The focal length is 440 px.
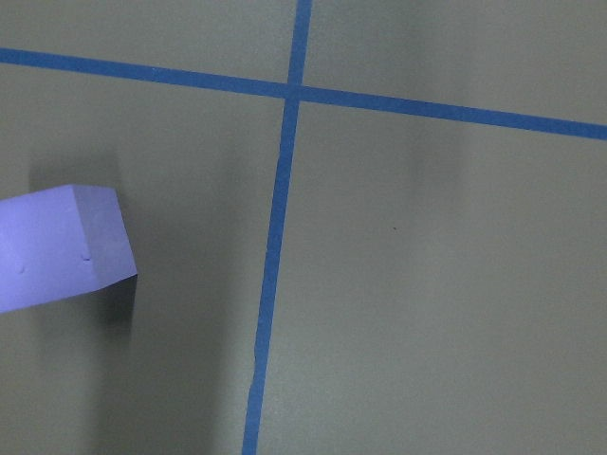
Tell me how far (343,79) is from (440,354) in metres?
0.21

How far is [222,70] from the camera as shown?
301 mm

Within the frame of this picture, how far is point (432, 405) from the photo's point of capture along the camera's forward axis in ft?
1.03

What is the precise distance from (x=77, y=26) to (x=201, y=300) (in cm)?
20.6

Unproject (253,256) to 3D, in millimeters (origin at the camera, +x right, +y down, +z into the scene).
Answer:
(-35, 21, 306)

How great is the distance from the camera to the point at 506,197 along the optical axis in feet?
1.02

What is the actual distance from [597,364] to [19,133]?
1.444ft

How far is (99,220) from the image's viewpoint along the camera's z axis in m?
0.26

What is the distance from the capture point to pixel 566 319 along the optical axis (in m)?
0.31

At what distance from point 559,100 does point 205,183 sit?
256 millimetres

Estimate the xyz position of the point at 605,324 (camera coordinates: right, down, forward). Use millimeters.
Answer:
(218, 71, 315)

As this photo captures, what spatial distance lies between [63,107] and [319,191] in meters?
0.18

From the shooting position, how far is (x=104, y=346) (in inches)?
12.02

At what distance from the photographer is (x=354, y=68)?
30.4 cm

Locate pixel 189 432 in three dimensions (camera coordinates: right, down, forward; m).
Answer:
(-0.081, 0.146, 0.309)

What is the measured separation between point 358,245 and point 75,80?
8.90 inches

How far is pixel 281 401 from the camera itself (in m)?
0.31

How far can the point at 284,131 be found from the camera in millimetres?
304
